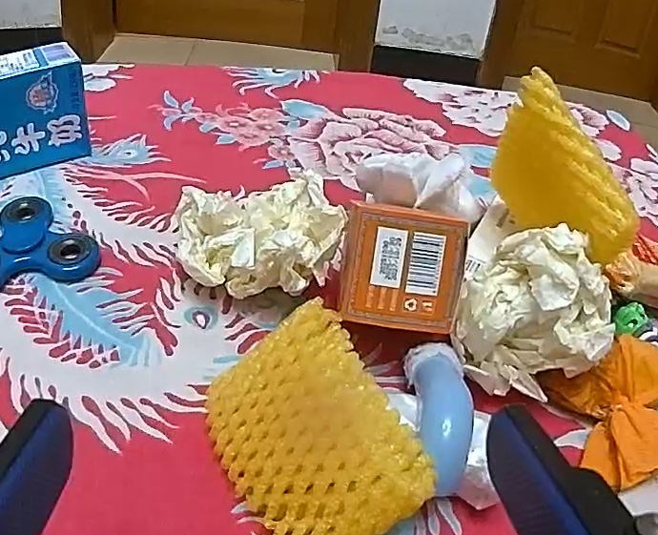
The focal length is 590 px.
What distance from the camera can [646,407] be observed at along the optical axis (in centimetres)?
21.4

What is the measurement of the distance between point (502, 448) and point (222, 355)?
14.9 centimetres

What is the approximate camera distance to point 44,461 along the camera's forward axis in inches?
3.67

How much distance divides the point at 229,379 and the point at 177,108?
0.803ft

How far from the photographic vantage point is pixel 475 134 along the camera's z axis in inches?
16.12

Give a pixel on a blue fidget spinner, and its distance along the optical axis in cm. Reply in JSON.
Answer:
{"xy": [22, 248], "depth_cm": 24.9}

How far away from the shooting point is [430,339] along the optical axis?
0.754ft

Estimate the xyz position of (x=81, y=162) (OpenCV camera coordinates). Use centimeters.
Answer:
(-14.8, -6.3, 32.7)

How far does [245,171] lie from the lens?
1.112ft

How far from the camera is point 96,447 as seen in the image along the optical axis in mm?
194

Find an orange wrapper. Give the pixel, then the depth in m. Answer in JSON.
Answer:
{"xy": [624, 405], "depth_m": 0.216}

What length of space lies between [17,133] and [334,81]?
0.246 metres

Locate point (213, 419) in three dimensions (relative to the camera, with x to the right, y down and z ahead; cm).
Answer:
(-4.1, 5.4, 20.2)

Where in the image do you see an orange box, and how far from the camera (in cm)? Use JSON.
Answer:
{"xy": [400, 267], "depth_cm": 21.5}

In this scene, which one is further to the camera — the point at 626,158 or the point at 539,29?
the point at 539,29

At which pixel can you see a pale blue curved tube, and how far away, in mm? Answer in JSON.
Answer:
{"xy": [444, 415], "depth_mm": 179}

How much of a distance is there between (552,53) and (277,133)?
6.374 ft

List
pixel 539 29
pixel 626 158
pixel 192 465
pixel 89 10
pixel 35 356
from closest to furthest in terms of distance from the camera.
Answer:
pixel 192 465, pixel 35 356, pixel 626 158, pixel 89 10, pixel 539 29

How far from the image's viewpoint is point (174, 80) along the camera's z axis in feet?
1.374

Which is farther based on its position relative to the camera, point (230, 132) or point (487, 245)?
point (230, 132)

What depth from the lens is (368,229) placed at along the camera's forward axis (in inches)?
8.42

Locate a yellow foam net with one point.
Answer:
(318,439)
